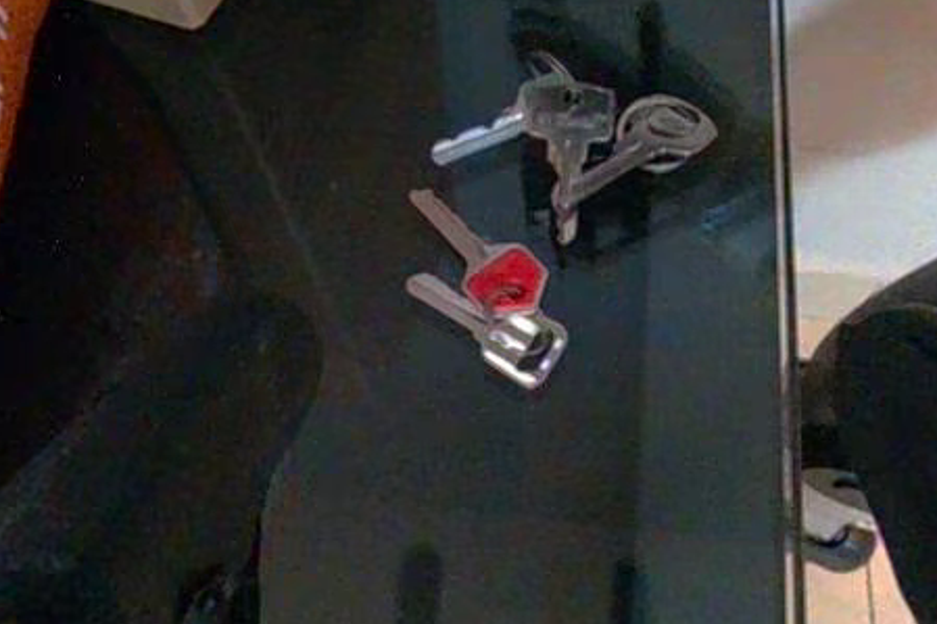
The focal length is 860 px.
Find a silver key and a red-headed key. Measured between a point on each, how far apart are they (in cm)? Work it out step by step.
Silver key: pixel (522, 347), depth ≈ 22.6 cm
Red-headed key: pixel (506, 278), depth ≈ 23.4 cm
Difference in the image plane ≈ 1.9 cm
Depth difference = 23.4 − 22.6 = 0.8 cm
Straight-line distance = √(difference in the image plane² + depth difference²) = √(1.9² + 0.8²) = 2.1 cm
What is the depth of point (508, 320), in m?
0.229
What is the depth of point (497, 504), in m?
0.209
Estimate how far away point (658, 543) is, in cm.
20.9
